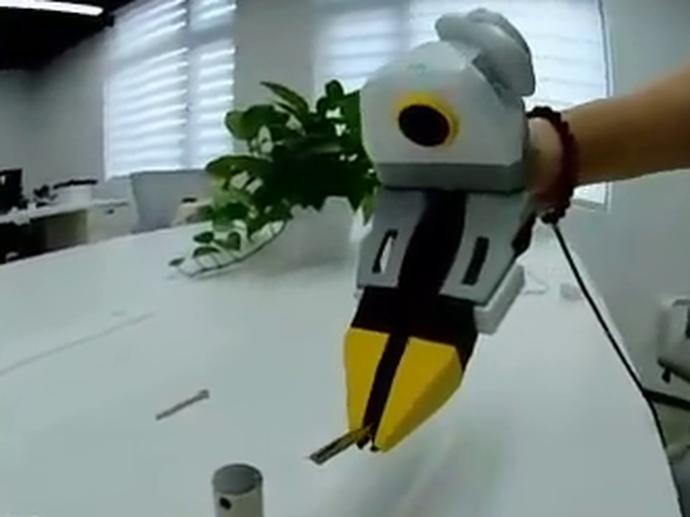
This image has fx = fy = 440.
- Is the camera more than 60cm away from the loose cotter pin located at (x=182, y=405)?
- Nope.
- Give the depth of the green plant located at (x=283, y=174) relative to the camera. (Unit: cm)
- Its depth is about 79.4cm.
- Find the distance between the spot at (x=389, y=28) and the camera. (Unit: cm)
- I'd estimate 252.7cm.
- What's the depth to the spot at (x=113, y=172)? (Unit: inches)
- Around 159.4in.
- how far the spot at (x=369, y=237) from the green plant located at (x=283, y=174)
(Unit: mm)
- Best guess: 604mm.
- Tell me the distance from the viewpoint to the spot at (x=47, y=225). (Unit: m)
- About 3.109m.
